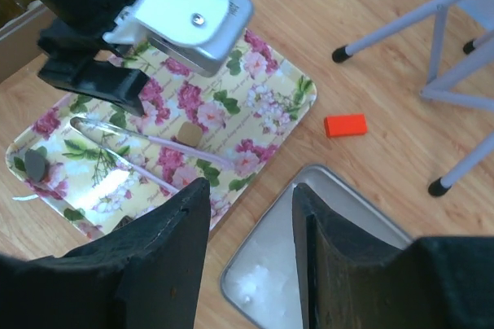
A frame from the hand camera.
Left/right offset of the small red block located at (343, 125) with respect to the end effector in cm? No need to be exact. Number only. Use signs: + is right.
10
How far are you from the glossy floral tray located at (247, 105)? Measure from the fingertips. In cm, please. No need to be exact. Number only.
28
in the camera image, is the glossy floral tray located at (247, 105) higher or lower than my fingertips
higher
